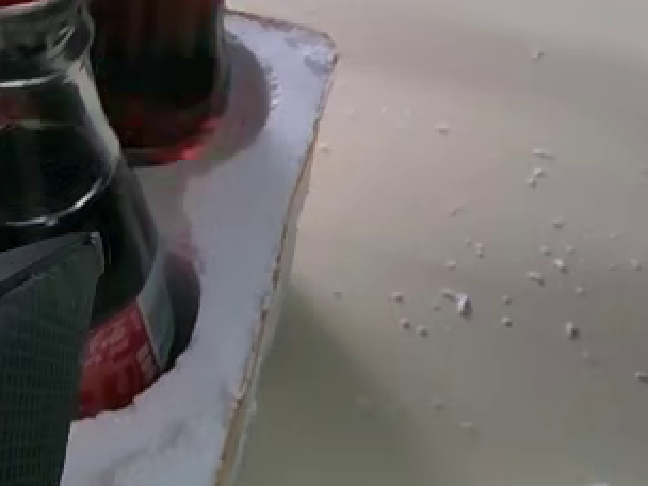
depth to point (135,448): 6.7 in
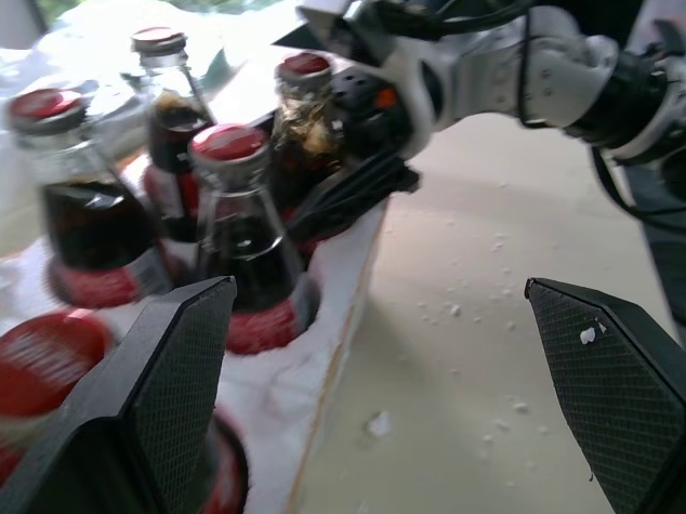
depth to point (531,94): 10.4 in
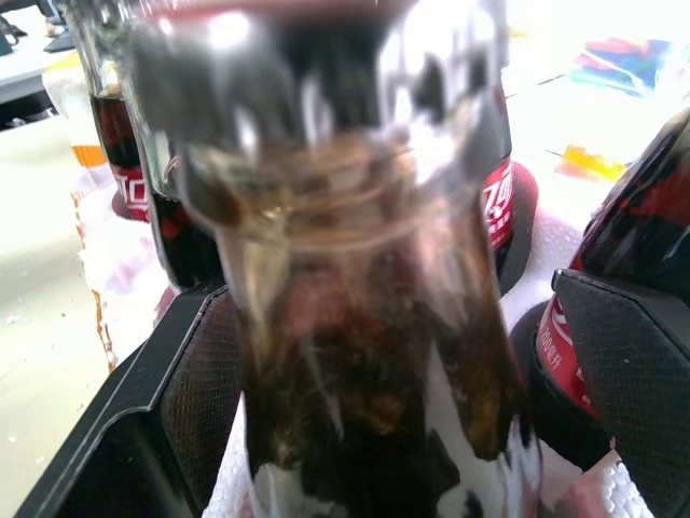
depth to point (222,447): 2.9 in
